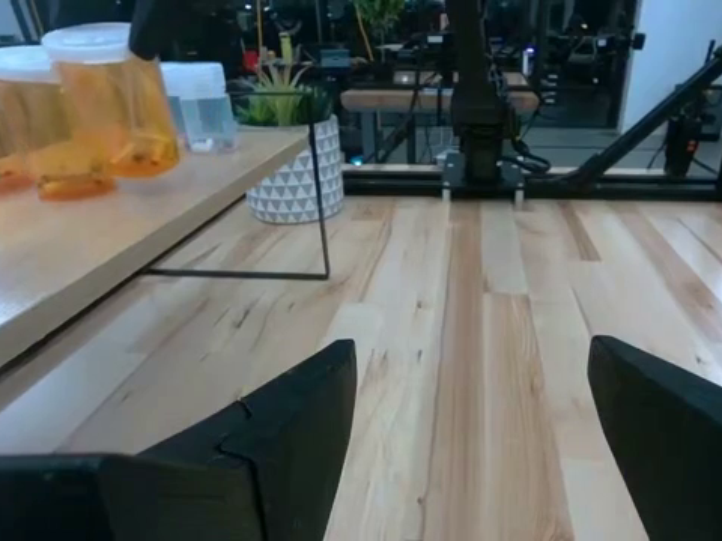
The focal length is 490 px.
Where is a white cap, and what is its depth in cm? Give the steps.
Location: (89, 44)
Opposite edges: (42, 43), (127, 43)
Span in pixels = 127 − 42 = 85 px
Actual span ≈ 3.9 cm
Depth = focal length × actual span / span in pixels = 490 × 3.9 / 85 = 22.5 cm
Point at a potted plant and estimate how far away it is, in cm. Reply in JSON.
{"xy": [280, 197], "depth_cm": 62.2}
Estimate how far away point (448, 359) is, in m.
0.38
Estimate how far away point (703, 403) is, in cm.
7.2
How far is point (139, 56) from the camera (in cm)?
22.4
